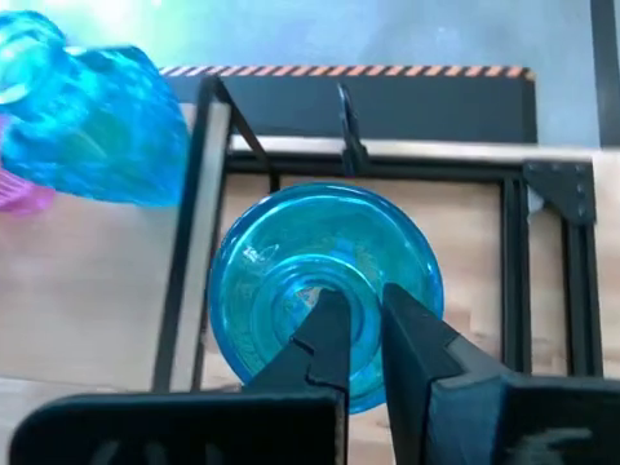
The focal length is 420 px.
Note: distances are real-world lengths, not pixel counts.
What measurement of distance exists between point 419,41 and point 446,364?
156.7cm

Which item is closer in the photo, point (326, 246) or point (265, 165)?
point (326, 246)

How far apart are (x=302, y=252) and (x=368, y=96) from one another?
1353 millimetres

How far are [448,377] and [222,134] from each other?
9.21 inches

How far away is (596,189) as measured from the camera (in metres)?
0.386

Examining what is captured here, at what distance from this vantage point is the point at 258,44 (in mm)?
1522

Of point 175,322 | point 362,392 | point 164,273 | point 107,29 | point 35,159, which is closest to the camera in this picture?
point 362,392

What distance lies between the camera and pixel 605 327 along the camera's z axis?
13.98 inches

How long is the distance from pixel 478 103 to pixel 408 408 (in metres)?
1.415

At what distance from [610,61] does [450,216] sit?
52.84 inches

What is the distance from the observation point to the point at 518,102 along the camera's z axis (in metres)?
1.293

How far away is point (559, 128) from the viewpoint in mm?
1276

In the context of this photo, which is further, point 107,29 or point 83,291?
point 107,29

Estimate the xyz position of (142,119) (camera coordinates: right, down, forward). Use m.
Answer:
(-0.083, -0.056, 0.209)

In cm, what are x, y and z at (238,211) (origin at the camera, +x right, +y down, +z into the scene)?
(-7.4, -2.2, 43.7)

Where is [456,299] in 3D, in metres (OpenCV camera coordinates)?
(0.135, 0.061, 0.381)

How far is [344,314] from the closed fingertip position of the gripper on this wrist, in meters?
0.025

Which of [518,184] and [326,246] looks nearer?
[326,246]

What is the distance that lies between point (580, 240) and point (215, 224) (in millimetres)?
315

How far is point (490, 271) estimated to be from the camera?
0.383 meters

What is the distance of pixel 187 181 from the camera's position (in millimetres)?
243

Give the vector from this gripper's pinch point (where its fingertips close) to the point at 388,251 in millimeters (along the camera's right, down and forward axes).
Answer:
(7, -13, 2)

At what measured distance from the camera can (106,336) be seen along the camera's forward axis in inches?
10.58

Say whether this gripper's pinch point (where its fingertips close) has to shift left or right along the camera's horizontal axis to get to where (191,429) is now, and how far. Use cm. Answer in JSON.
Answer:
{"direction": "left", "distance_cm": 2.4}

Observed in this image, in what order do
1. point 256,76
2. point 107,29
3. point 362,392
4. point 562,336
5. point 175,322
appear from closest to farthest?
point 362,392 → point 175,322 → point 562,336 → point 256,76 → point 107,29

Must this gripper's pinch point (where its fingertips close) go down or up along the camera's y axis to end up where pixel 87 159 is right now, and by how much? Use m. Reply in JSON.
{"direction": "up", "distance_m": 0.052}

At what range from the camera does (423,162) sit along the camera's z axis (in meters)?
0.400
